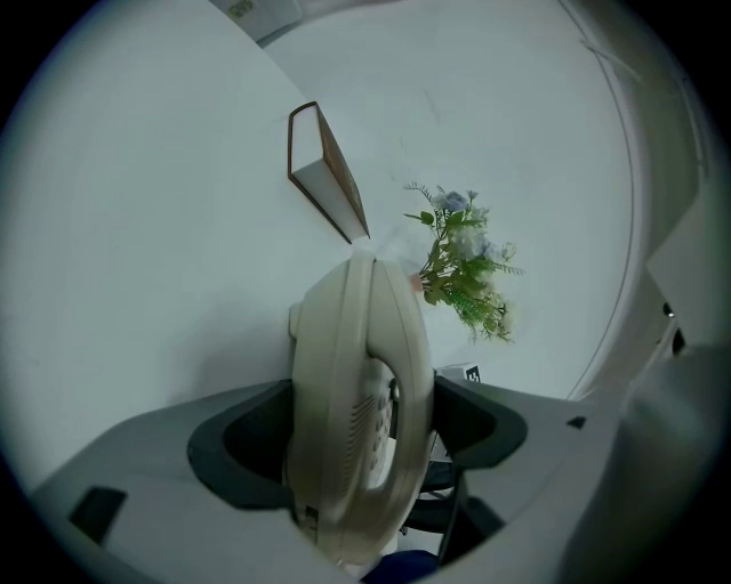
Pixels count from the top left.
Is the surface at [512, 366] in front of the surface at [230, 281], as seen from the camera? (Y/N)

N

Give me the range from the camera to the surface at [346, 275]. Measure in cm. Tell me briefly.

It's 8.6 centimeters away.

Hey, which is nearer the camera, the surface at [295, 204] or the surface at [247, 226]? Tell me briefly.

The surface at [247, 226], by the look of it.

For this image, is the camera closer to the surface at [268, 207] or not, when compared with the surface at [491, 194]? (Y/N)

Y

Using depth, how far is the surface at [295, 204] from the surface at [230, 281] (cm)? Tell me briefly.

12.5 centimeters or so.

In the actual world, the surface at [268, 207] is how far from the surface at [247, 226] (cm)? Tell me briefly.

roughly 3.7 centimeters

